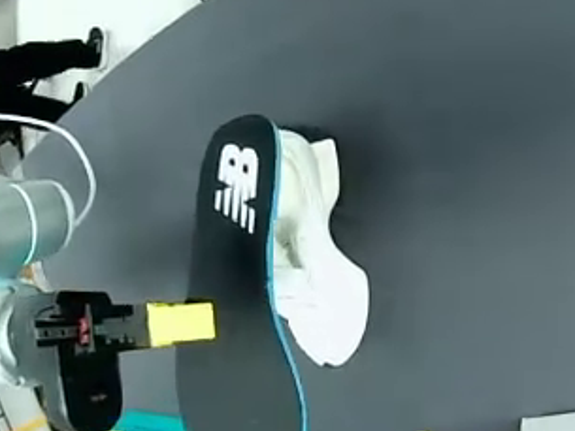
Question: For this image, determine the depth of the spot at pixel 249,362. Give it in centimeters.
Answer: 22.0 cm.

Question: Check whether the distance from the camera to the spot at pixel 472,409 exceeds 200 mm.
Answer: Yes.

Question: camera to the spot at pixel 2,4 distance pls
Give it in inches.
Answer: 97.4 in.

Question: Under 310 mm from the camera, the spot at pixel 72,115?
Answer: No.

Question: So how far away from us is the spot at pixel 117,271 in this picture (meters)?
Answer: 0.719 m.

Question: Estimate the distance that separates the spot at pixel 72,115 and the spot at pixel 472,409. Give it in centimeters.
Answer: 89.4 cm.

